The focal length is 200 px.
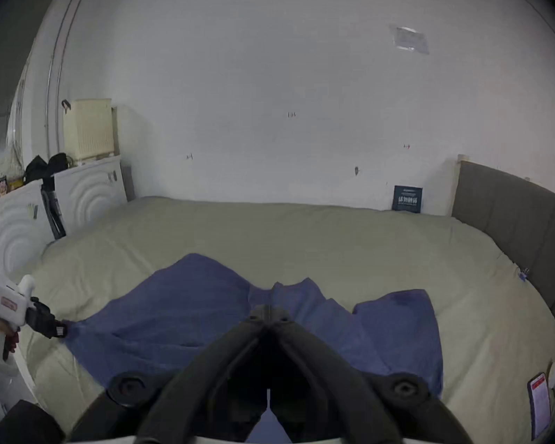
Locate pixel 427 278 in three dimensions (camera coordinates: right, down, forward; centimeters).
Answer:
(38.9, 14.5, 40.5)

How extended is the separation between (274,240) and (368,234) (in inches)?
13.36

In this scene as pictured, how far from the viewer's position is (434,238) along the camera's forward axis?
0.595m

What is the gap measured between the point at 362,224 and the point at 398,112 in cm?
61.4

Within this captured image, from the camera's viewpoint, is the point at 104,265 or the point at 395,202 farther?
the point at 395,202

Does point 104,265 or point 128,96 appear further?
point 128,96

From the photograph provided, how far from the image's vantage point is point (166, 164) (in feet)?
3.821

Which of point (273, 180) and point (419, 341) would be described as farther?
point (273, 180)

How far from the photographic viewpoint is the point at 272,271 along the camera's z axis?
0.482 metres

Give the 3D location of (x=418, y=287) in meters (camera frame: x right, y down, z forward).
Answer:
(0.340, 0.157, 0.383)

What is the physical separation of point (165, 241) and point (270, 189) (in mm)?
632

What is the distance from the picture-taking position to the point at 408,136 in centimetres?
80.8

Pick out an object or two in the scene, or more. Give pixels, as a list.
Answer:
- phone (538,409)
- shirt (190,308)
- grey headboard (524,243)

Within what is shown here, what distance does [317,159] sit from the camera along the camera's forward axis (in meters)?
0.971

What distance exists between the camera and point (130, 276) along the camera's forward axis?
0.428 m

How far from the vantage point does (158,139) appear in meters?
1.110

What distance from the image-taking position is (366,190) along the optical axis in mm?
973

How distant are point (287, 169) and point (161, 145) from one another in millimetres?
869
